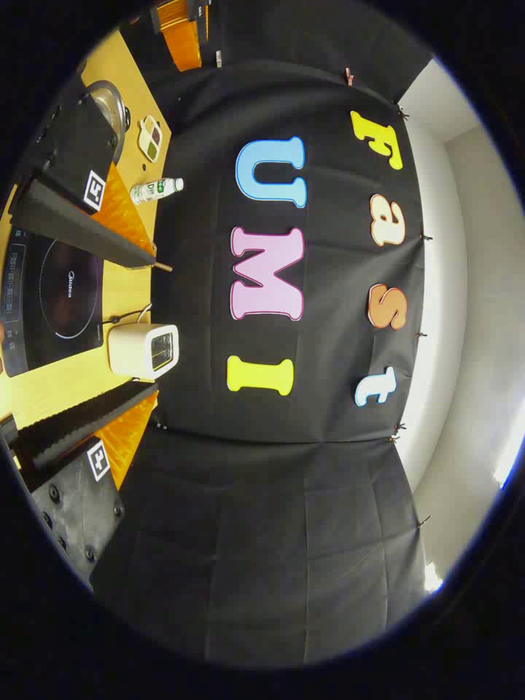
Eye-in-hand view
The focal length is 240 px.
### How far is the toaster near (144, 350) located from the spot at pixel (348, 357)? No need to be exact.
They're about 0.91 metres apart.

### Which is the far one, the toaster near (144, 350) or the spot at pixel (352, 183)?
Probably the spot at pixel (352, 183).

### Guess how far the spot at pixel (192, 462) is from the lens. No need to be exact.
Depth: 0.97 metres.

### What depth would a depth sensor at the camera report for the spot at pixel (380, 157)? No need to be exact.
0.67 metres or so.

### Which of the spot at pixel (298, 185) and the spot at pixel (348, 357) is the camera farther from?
The spot at pixel (348, 357), it's more distant.

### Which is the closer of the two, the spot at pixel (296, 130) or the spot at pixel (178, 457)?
The spot at pixel (296, 130), it seems.

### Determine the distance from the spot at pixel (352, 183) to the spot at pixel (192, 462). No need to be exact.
It's about 1.49 metres.

